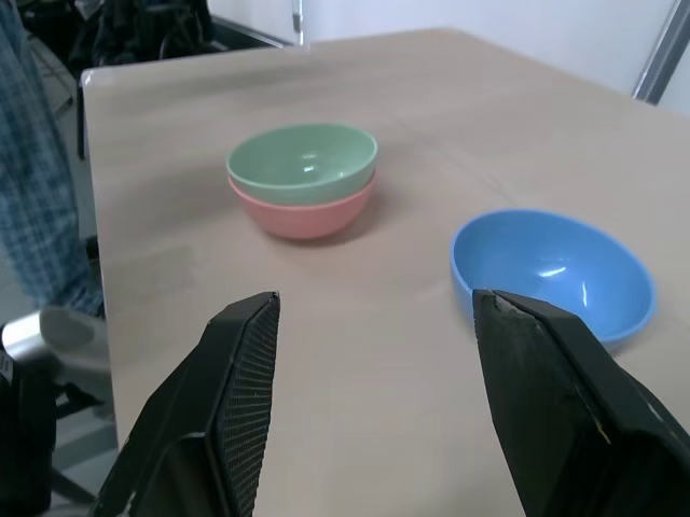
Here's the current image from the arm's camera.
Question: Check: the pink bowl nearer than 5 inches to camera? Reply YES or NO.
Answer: NO

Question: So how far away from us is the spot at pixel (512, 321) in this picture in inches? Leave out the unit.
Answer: 3.2

